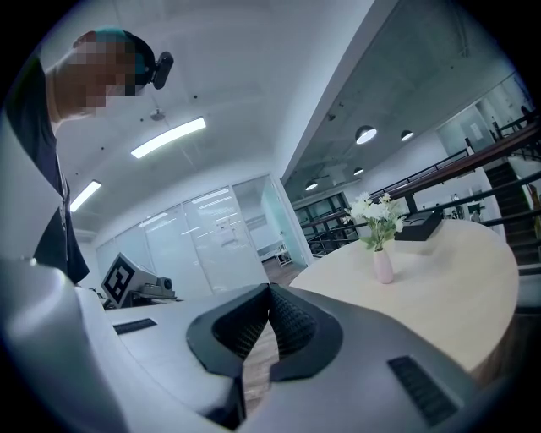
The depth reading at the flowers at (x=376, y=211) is 0.33 m.
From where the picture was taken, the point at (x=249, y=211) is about 3.74 m away.
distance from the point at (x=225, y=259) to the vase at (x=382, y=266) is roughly 2.43 m
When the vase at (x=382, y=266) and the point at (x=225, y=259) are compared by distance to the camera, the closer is the vase at (x=382, y=266).
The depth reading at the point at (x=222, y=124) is 2.17 m.
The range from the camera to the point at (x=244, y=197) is 3.18 m.
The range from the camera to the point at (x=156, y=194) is 2.25 m.
